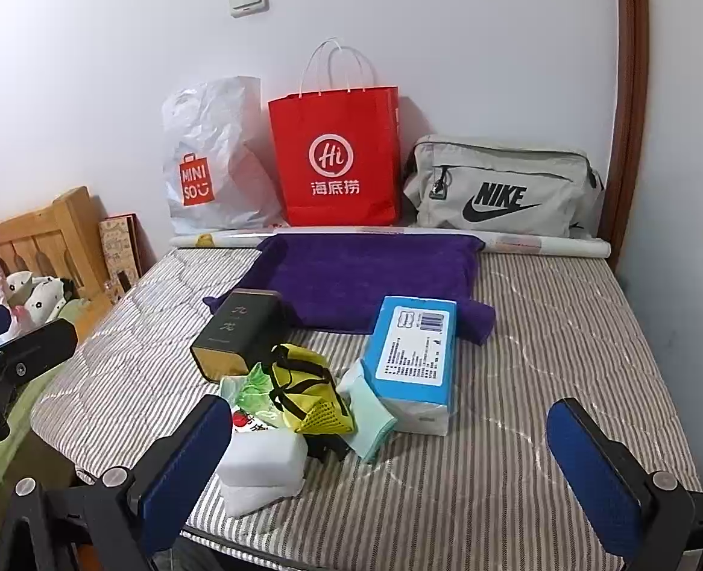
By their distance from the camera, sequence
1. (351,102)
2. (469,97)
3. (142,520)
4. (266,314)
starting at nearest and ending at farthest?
(142,520)
(266,314)
(351,102)
(469,97)

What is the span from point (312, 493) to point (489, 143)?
62.3 centimetres

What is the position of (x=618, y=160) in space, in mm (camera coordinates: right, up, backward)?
(575, 282, -626)

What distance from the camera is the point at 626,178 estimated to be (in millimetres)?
625

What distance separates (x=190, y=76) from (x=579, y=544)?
1070 millimetres

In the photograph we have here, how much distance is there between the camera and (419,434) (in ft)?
1.172

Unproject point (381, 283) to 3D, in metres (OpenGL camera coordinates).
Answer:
(0.047, 0.004, -0.580)

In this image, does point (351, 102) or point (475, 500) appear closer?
point (475, 500)

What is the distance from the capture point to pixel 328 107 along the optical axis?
625mm

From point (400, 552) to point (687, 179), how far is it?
0.697m

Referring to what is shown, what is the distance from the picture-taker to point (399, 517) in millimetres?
287

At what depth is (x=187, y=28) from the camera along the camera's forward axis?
0.663 meters

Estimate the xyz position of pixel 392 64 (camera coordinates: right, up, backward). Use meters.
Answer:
(0.072, 0.451, -0.660)

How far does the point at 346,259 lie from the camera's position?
646 mm

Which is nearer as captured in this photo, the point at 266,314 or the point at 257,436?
the point at 257,436

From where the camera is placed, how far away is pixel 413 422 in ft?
1.136

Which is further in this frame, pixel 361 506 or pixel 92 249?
pixel 92 249

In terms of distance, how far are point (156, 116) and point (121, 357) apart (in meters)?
0.640

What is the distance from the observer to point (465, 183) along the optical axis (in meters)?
0.632

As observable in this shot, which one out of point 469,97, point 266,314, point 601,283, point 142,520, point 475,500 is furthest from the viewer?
point 469,97

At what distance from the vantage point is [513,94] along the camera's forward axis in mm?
640

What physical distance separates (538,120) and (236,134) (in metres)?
0.617

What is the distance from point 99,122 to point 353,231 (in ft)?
2.805
